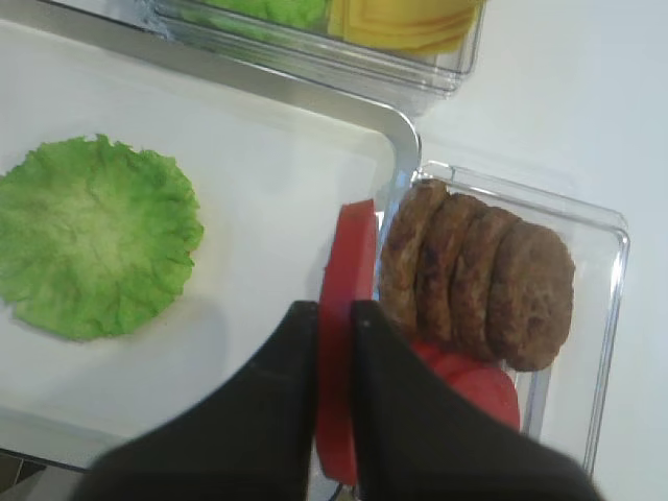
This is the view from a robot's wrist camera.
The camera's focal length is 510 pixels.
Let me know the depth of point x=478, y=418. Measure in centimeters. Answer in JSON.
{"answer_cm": 7.0}
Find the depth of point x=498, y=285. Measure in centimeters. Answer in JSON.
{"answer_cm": 28.5}
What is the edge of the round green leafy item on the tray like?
Ruffled and frilly
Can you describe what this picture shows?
A view from above shows a leafy green piece on a pale tray, with clear bins of burger-style ingredients beside it and a red and dark gripper reaching in from the bottom.
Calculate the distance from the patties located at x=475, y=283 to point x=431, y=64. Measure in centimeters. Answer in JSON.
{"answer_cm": 13.1}
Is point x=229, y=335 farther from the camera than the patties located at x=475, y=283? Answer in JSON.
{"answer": true}
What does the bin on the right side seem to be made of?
Clear plastic
